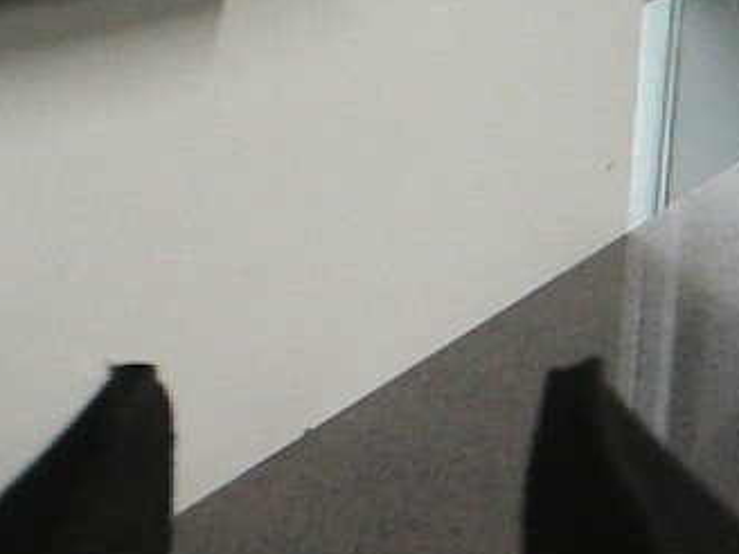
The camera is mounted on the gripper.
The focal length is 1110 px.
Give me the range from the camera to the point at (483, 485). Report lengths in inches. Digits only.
24.0
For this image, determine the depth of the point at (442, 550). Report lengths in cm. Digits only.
56.9
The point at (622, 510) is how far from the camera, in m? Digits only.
0.086
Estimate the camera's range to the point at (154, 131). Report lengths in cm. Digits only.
48.4
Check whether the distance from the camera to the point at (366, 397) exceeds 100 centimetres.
no
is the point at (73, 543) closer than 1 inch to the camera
no
